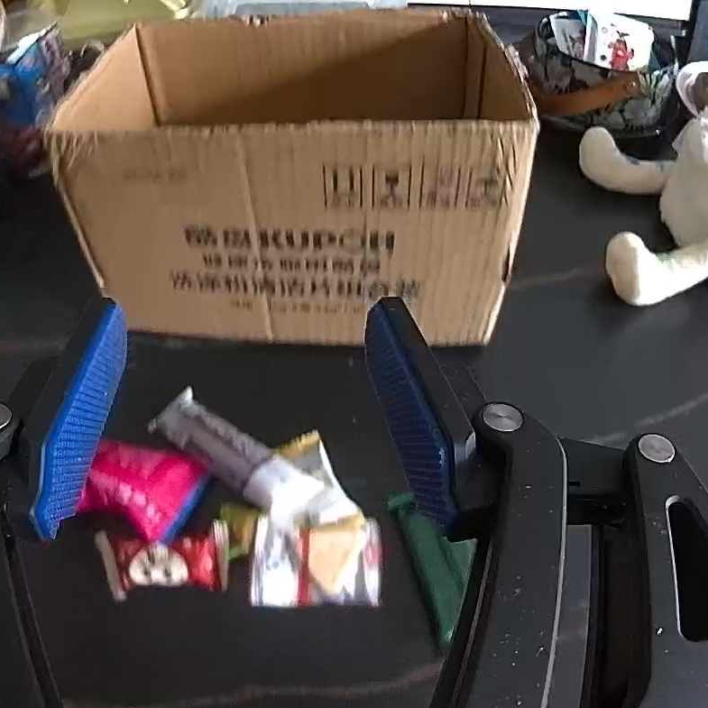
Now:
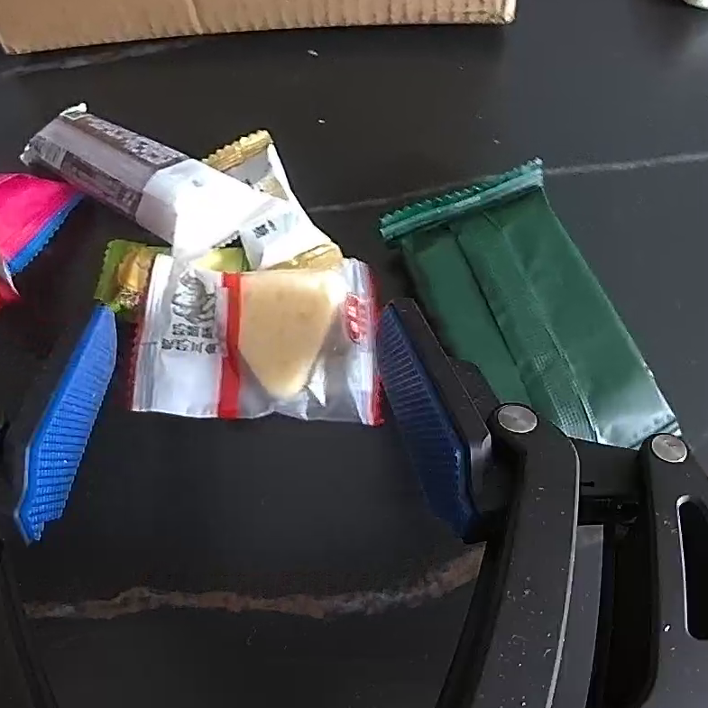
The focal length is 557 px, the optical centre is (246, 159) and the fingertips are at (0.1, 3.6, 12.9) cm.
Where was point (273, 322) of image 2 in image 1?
[327, 555]
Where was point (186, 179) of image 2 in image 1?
[276, 477]
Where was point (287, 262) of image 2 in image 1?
[333, 522]
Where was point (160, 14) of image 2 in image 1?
[244, 328]
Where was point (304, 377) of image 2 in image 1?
[343, 583]
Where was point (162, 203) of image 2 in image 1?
[263, 492]
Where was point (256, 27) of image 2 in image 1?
[311, 342]
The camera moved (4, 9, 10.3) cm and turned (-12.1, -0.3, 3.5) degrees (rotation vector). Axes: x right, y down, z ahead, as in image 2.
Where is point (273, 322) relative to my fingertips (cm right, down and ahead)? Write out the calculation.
Match in image 1: (327, 555)
Lens distortion: too large to triangulate
Depth by eye ≈ 13.0 cm
Right of the camera = (x - centre x) × depth / focal length = (273 - 246) × 13.0 / 557 = 0.6 cm
Down from the camera = (y - centre y) × depth / focal length = (322 - 159) × 13.0 / 557 = 3.8 cm
Offset = (right, down, depth) - fingertips = (0.6, 3.8, 13.0) - (0.1, 3.6, 12.9) = (0.5, 0.2, 0.1) cm
Between the fingers? yes
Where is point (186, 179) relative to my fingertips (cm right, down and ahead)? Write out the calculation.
Match in image 1: (276, 477)
Lens distortion: too large to triangulate
Depth by eye ≈ 15.6 cm
Right of the camera = (x - centre x) × depth / focal length = (186 - 246) × 15.6 / 557 = -1.7 cm
Down from the camera = (y - centre y) × depth / focal length = (179 - 159) × 15.6 / 557 = 0.6 cm
Offset = (right, down, depth) - fingertips = (-1.7, 0.6, 15.6) - (0.1, 3.6, 12.9) = (-1.8, -3.0, 2.7) cm
Between the fingers? no
